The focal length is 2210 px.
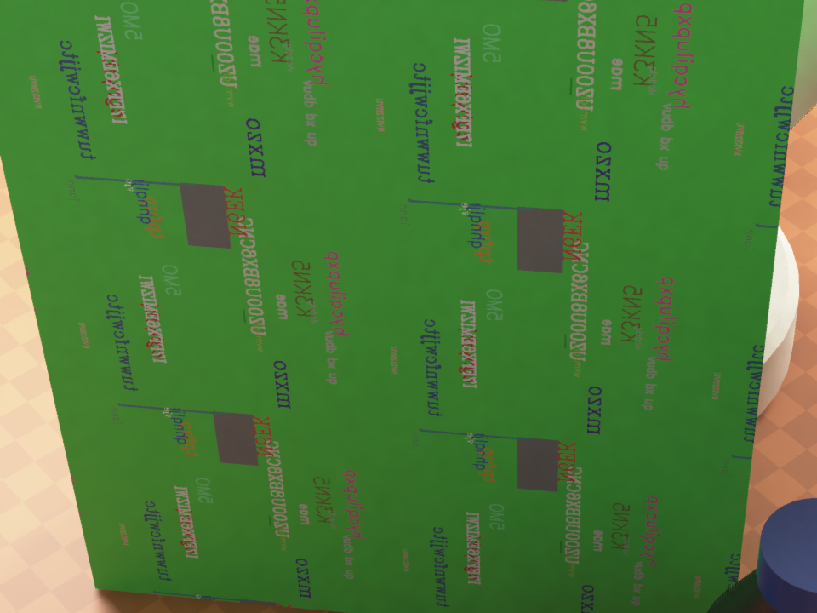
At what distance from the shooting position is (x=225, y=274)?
61.0 cm

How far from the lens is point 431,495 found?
0.665 metres

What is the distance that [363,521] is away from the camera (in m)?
0.679

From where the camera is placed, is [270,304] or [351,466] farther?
[351,466]

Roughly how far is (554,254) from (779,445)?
0.203m

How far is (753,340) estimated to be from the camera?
0.599 metres

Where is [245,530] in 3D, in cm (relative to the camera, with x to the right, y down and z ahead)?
(-5.1, 7.0, 69.0)

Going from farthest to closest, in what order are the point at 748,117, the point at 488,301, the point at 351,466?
1. the point at 351,466
2. the point at 488,301
3. the point at 748,117

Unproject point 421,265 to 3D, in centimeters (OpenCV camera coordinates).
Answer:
(0.4, -1.1, 59.7)

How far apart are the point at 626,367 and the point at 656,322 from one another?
0.020 meters

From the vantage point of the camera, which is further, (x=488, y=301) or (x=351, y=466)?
(x=351, y=466)

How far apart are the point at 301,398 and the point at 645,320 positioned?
0.107 m

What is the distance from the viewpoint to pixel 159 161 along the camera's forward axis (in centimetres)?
58.4

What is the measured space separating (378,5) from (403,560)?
8.52 inches

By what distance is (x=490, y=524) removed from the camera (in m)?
0.671

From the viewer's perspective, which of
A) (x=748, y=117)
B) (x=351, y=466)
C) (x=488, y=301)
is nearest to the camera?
(x=748, y=117)

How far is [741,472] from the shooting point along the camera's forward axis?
638 millimetres

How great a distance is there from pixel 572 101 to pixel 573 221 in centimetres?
4.1

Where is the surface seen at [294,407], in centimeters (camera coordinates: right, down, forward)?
(-3.4, 3.0, 64.6)

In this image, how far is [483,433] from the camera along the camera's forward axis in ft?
2.106

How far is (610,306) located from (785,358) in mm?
184

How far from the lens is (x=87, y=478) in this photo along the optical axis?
683 millimetres

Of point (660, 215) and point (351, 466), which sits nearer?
point (660, 215)
